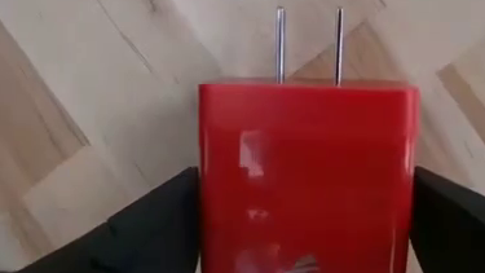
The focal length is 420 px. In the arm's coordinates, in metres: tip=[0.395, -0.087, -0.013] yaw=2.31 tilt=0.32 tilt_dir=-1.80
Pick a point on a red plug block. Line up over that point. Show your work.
Red plug block: at (305, 215)
Where the gripper would land: (312, 181)
Offset right in the image ~ 0.001 m
Offset up in the image ~ 0.001 m
Image right, in the arm's axes = (cos(yaw), sin(yaw)) = (cos(2.31), sin(2.31)) = (-0.674, 0.739)
Image up, in the arm's axes = (-sin(yaw), cos(yaw)) = (-0.739, -0.674)
Move = offset right * image right + offset up * image up = 0.001 * (-0.674, 0.739) + 0.001 * (-0.739, -0.674) = (-0.001, 0.000) m
Target = tip + move = (0.395, -0.087) + (-0.001, 0.000) = (0.394, -0.087) m
Distance to move = sqrt((-0.001)**2 + 0.000**2) = 0.001 m
Lined up already (within 0.02 m)? 0.001 < 0.02, so yes
